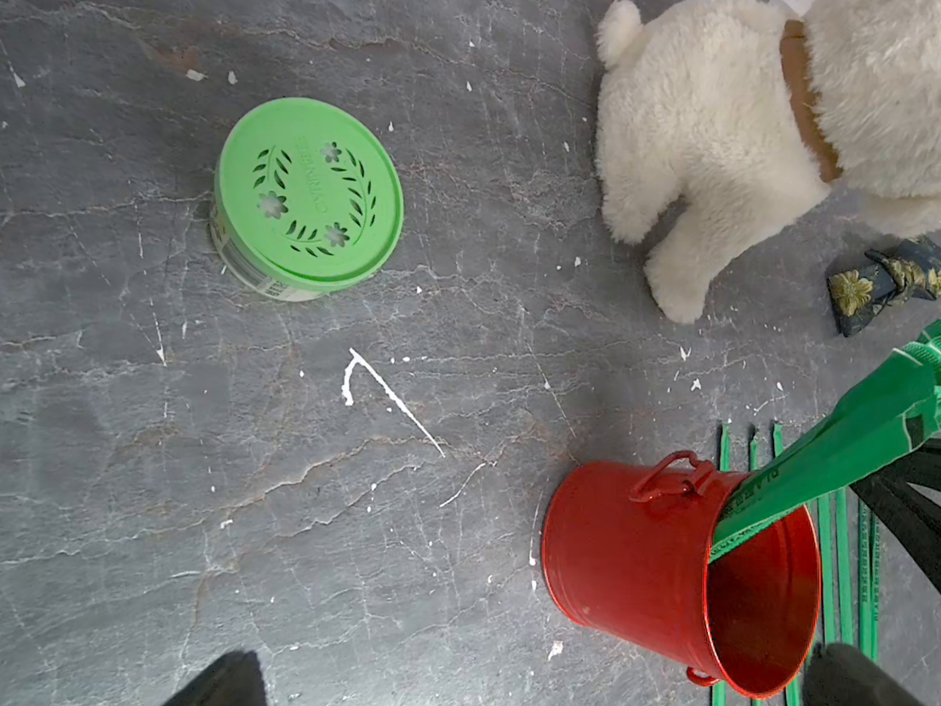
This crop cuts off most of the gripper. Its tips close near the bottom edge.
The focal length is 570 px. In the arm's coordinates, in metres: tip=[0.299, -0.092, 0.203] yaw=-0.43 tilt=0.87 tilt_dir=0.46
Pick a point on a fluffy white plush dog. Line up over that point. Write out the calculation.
Fluffy white plush dog: pixel (827, 105)
Where the gripper would land: (277, 554)
Offset right in the picture ~ 0.217 m
Offset up in the picture ~ 0.204 m
Picture right, in the arm's axes = (cos(yaw), sin(yaw)) = (cos(-0.43), sin(-0.43)) = (0.909, -0.417)
Picture up, in the arm's axes = (-sin(yaw), cos(yaw)) = (0.417, 0.909)
Move = offset right * picture right + offset up * picture up = 0.217 * (0.909, -0.417) + 0.204 * (0.417, 0.909) = (0.282, 0.095) m
Target = tip + move = (0.299, -0.092) + (0.282, 0.095) = (0.581, 0.003) m
Length of the move = sqrt(0.282**2 + 0.095**2) = 0.298 m
Lined up before moving (within 0.02 m)? 0.298 >= 0.02, so no
